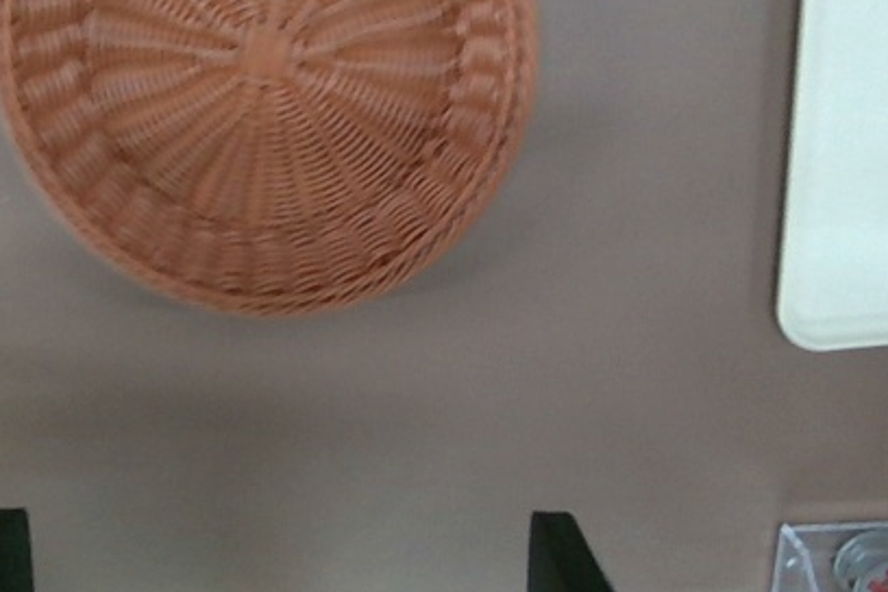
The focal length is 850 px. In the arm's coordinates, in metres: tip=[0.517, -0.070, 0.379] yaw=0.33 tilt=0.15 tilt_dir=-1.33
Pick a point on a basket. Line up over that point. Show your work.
Basket: at (264, 14)
Spot straight below the gripper: (333, 154)
Error right in the picture: about -0.038 m
Error up in the picture: about 0.082 m
Picture right, in the arm's axes = (cos(yaw), sin(yaw)) = (cos(0.33), sin(0.33)) = (0.946, 0.324)
Picture up, in the arm's axes = (-sin(yaw), cos(yaw)) = (-0.324, 0.946)
Move = error right * picture right + error up * picture up = -0.038 * (0.946, 0.324) + 0.082 * (-0.324, 0.946) = (-0.063, 0.065) m
New position = tip + move = (0.517, -0.070) + (-0.063, 0.065) = (0.454, -0.005) m
Distance to move = sqrt((-0.063)^2 + 0.065^2) = 0.091 m
Lined up before the move (within 0.02 m)? 0.091 >= 0.02, so no
